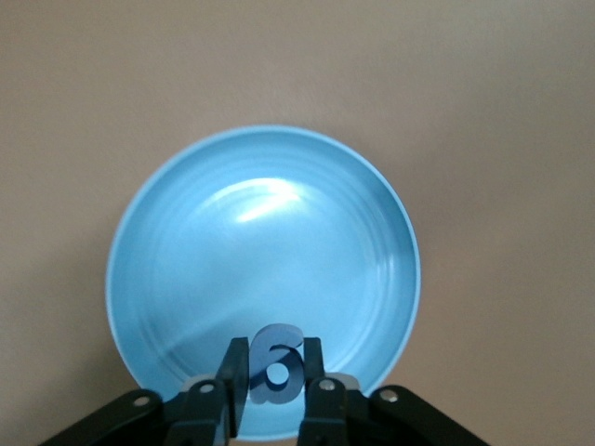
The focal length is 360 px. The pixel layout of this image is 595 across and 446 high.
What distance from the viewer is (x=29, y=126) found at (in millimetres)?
214

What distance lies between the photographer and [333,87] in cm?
25.5

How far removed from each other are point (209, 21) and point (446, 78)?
0.584ft

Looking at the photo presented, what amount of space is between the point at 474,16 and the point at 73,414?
400 millimetres

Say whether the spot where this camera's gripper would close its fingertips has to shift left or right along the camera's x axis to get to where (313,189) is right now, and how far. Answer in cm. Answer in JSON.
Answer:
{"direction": "right", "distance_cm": 2.0}

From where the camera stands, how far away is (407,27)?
10.47 inches

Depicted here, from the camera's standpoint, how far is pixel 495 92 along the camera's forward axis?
284 mm

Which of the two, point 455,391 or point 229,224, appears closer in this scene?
point 229,224

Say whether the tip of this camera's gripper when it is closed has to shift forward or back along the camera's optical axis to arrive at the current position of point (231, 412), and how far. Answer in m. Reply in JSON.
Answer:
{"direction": "back", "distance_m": 0.039}

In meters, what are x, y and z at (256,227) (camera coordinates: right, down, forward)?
(-0.029, 0.002, 0.241)

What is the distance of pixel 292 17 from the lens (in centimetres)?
24.7

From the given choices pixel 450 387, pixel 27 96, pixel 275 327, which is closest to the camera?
pixel 275 327

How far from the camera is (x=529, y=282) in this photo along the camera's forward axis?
0.976 feet

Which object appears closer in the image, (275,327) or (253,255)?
(275,327)

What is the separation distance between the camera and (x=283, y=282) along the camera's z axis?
24.6 centimetres

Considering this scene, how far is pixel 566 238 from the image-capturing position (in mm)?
305

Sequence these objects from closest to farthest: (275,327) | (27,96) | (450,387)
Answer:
(275,327)
(27,96)
(450,387)

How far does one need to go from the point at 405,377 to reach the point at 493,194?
16.0 centimetres

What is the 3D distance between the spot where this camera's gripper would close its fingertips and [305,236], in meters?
0.10

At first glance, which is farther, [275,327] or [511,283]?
[511,283]

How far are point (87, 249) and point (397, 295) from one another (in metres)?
0.21

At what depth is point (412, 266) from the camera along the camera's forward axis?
247 mm

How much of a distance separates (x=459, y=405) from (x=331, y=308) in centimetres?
14.1

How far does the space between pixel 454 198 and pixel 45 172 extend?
0.927 feet

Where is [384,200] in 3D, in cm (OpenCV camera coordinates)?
(5.8, -1.7, 24.5)

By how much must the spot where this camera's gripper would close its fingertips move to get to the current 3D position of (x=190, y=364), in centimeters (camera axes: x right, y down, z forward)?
(-6.0, 3.1, 6.7)

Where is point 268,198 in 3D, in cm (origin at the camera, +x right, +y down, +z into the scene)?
(-2.1, -1.8, 24.2)
